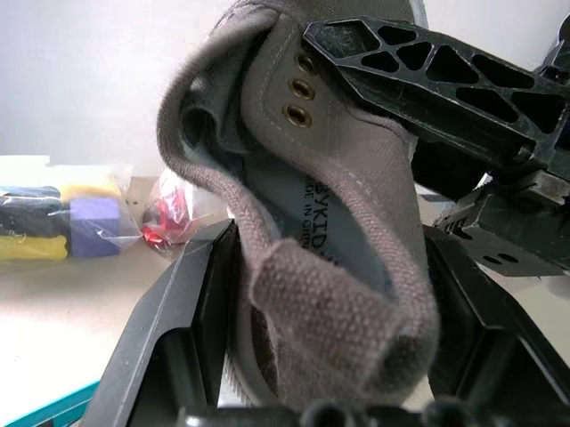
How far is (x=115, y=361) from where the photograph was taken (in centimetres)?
6.0

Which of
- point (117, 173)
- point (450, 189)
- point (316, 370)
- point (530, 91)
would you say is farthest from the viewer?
point (117, 173)

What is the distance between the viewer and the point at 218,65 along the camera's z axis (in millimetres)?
81

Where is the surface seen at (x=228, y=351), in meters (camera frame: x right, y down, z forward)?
(-0.013, 0.031, 0.079)

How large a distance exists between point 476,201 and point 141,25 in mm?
509

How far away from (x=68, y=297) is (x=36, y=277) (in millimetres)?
44

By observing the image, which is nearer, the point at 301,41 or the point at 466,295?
the point at 466,295

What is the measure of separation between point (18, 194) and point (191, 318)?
1.208 feet

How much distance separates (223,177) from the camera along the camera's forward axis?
2.93 inches

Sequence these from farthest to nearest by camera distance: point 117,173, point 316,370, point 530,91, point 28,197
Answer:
point 117,173, point 28,197, point 530,91, point 316,370

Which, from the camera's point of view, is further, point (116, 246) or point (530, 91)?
point (116, 246)

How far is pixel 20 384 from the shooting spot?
0.26 m

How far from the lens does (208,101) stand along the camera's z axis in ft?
0.25

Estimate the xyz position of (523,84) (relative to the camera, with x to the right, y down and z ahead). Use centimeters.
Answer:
(6.0, -3.3, 8.7)

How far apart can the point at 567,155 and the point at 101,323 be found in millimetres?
352

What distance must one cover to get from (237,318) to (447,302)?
0.145 feet

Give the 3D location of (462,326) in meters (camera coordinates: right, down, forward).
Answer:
(0.032, 0.020, 0.063)

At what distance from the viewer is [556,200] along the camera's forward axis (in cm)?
7.8

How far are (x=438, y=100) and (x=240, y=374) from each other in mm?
79

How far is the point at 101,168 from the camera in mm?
455

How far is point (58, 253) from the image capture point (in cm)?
36.1

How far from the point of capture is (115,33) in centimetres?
46.6
